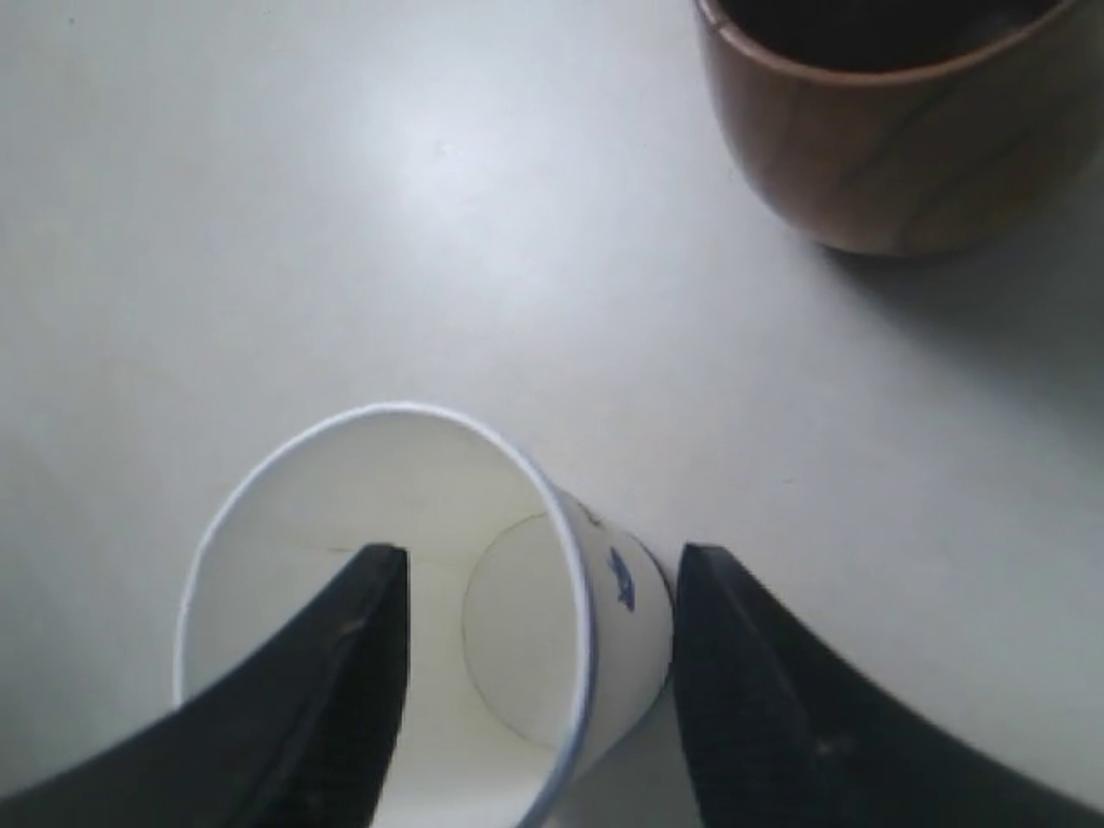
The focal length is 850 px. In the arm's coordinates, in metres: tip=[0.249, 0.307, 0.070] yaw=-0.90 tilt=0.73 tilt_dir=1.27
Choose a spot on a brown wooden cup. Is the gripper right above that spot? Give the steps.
Brown wooden cup: pixel (897, 145)
Spot straight below the gripper: (599, 601)
Error right in the picture ≈ 0.049 m
Error up in the picture ≈ 0.072 m
Picture right, in the arm's axes = (cos(yaw), sin(yaw)) = (cos(-0.90), sin(-0.90)) = (0.622, -0.783)
Picture up, in the arm's axes = (-sin(yaw), cos(yaw)) = (0.783, 0.622)
Move = error right × picture right + error up × picture up = 0.049 × (0.622, -0.783) + 0.072 × (0.783, 0.622) = (0.087, 0.006) m
Target = tip + move = (0.249, 0.307) + (0.087, 0.006) = (0.336, 0.313) m
Length of the move = √(0.087² + 0.006²) = 0.087 m
Lined up (within 0.02 m)? 0.087 ≥ 0.02, so no
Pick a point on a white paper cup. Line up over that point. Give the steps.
White paper cup: pixel (330, 520)
Spot straight below the gripper: (599, 601)
Error right in the picture ≈ -0.056 m
Error up in the picture ≈ 0.014 m
Picture right, in the arm's axes = (cos(yaw), sin(yaw)) = (cos(-0.90), sin(-0.90)) = (0.622, -0.783)
Picture up, in the arm's axes = (-sin(yaw), cos(yaw)) = (0.783, 0.622)
Move = error right × picture right + error up × picture up = -0.056 × (0.622, -0.783) + 0.014 × (0.783, 0.622) = (-0.024, 0.053) m
Target = tip + move = (0.249, 0.307) + (-0.024, 0.053) = (0.225, 0.360) m
Length of the move = √((-0.024)² + 0.053²) = 0.058 m
Lined up to begin with (within 0.02 m)? 0.058 ≥ 0.02, so no
